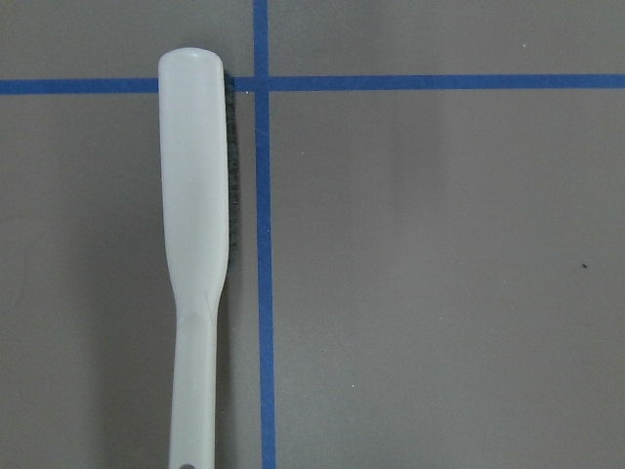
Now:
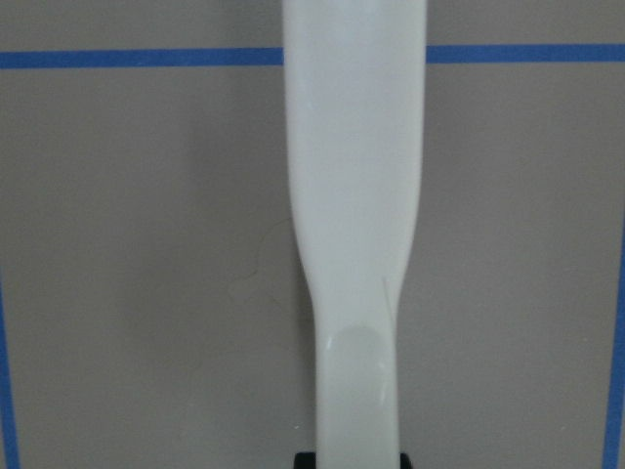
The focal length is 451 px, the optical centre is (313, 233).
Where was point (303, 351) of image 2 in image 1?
out of view
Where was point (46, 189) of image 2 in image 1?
out of view
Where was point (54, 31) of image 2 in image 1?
out of view
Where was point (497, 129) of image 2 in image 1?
[143, 148]
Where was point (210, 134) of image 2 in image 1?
out of view
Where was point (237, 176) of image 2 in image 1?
out of view
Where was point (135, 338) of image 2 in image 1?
out of view
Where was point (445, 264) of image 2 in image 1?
[108, 265]
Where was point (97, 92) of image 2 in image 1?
out of view
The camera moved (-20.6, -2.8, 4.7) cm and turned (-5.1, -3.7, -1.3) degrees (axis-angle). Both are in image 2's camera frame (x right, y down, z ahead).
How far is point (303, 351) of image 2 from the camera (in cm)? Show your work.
Same point in image 1: out of view, so can't triangulate
Depth by eye: about 29.2 cm
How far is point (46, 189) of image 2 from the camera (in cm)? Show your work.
Same point in image 1: out of view, so can't triangulate
Depth by eye: about 28.3 cm
